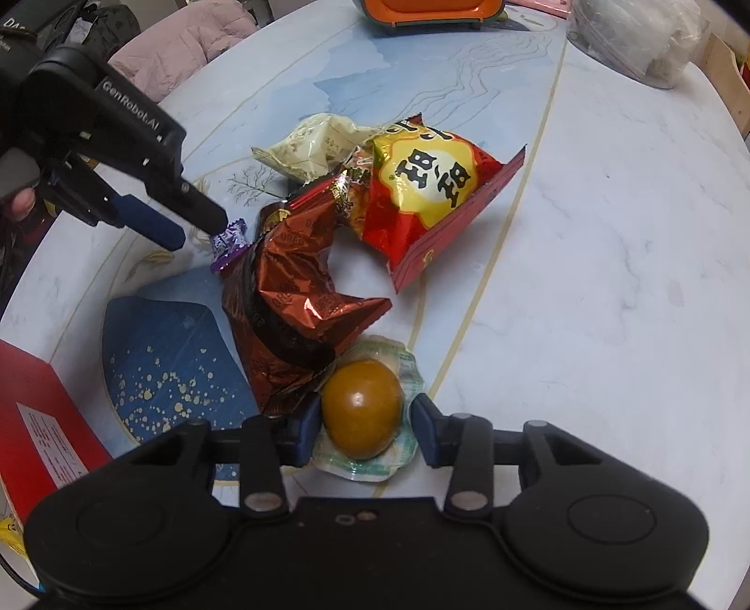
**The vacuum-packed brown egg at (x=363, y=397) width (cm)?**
Around 3.2 centimeters across.

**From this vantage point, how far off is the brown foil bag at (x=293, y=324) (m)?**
Its depth is about 0.138 meters.

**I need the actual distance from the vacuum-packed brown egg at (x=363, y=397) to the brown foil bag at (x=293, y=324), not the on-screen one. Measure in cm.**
4.0 centimeters or so.

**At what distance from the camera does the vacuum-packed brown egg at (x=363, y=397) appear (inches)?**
Looks like 5.1 inches.

